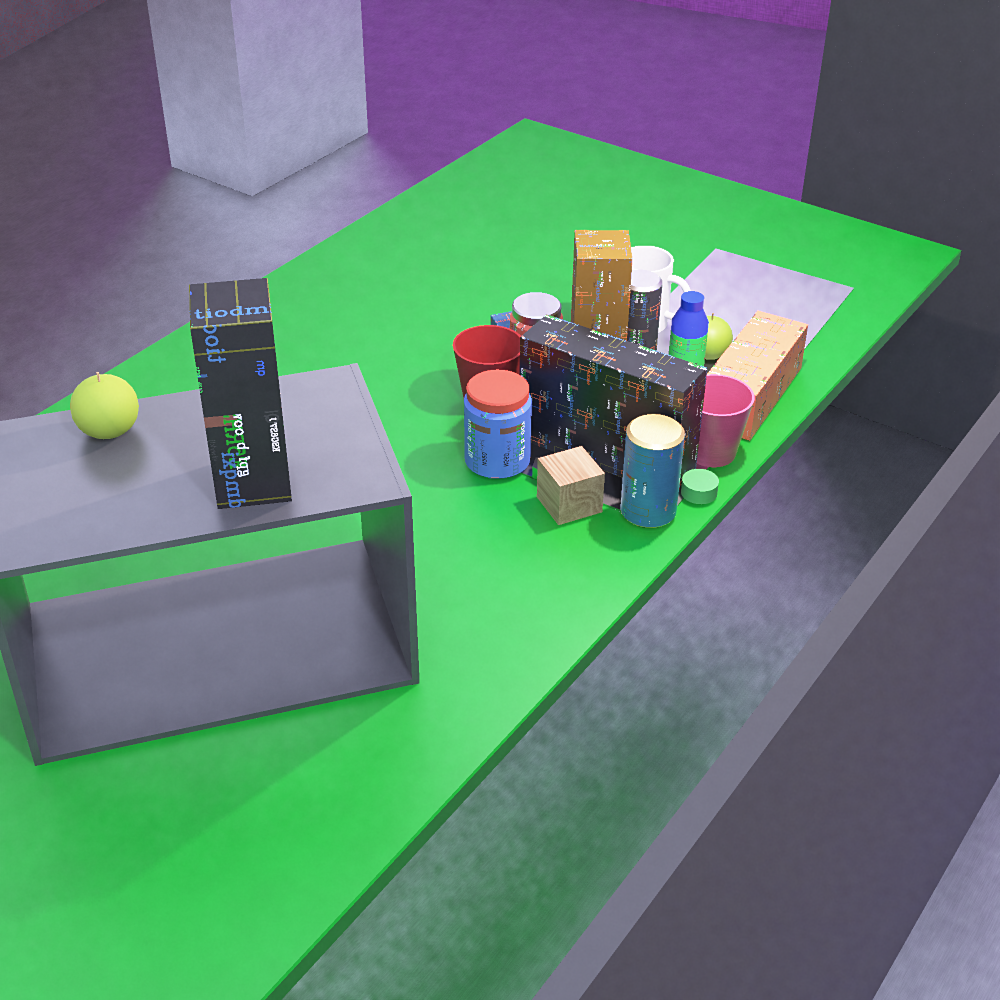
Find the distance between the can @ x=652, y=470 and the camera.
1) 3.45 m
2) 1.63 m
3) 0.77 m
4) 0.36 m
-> 2) 1.63 m
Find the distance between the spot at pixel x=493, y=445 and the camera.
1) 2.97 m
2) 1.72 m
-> 2) 1.72 m
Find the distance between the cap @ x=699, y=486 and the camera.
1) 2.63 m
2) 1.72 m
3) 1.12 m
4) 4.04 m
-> 2) 1.72 m
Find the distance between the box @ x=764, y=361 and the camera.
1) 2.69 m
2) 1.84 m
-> 2) 1.84 m
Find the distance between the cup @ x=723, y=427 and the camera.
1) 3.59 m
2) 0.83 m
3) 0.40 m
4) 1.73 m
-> 4) 1.73 m
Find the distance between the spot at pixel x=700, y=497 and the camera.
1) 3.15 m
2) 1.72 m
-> 2) 1.72 m
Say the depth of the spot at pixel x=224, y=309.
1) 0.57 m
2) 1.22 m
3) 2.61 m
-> 2) 1.22 m
